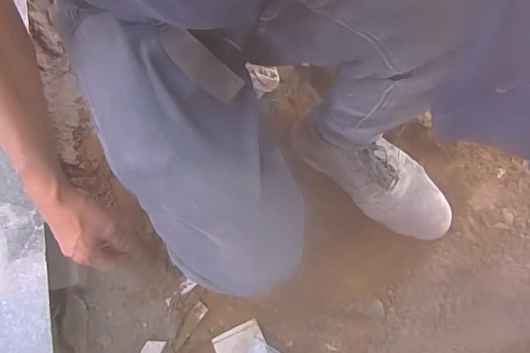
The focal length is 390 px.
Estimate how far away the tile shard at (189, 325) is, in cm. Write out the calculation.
Opposite edges: (205, 305), (174, 348)
Physical span ≈ 8.5 cm
Span in pixels = √((205 − 174)² + (348 − 305)²) = 53 px
Distance from the camera = focal length × physical span ÷ span in pixels = 390 × 8.5 ÷ 53 = 62.5 cm
